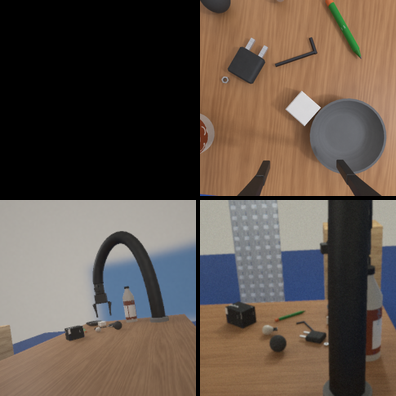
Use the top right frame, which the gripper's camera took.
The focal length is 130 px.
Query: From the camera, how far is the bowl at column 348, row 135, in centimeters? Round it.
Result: Depth: 19 centimeters.
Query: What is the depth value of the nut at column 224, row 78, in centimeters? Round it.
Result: It's about 19 centimeters away.
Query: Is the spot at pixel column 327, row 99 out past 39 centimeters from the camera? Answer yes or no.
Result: no
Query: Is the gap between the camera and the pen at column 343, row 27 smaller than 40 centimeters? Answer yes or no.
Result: yes
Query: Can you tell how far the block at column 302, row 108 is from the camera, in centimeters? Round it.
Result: The block at column 302, row 108 sits about 17 centimeters away.
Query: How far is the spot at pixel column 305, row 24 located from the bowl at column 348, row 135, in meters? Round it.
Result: 0.18 meters
